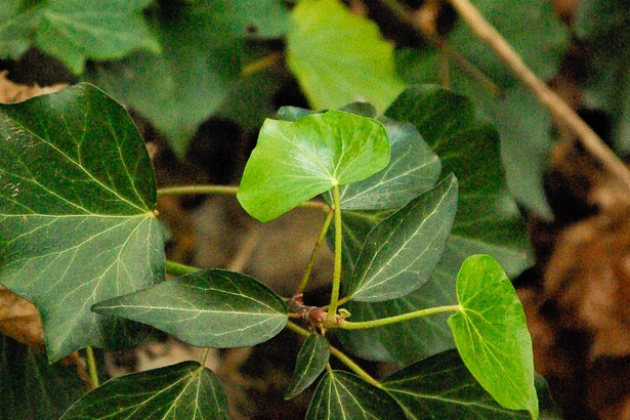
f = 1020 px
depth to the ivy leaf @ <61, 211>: 22.9cm
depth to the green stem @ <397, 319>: 21.6cm
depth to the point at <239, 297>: 21.8cm
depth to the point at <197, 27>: 34.5cm
